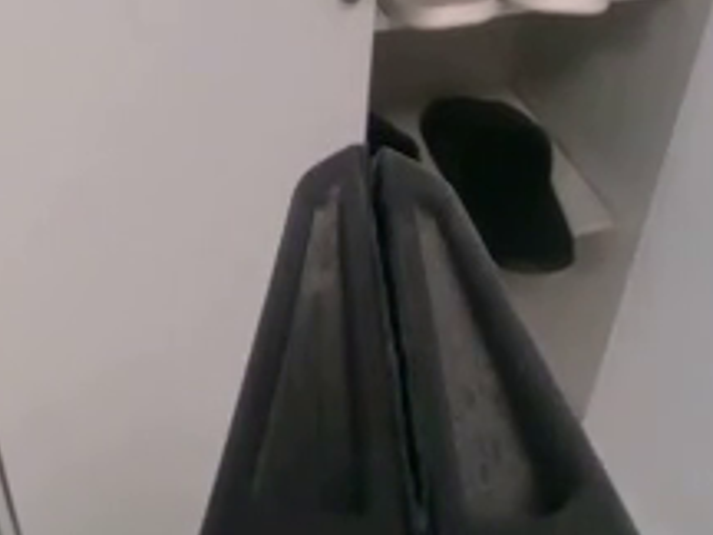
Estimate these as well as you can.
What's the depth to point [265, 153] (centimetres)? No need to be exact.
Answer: 62
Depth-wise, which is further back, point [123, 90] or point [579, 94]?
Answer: point [579, 94]
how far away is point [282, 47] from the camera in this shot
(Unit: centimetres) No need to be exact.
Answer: 58
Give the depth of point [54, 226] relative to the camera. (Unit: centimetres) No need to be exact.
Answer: 60
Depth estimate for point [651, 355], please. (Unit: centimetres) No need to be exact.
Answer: 88
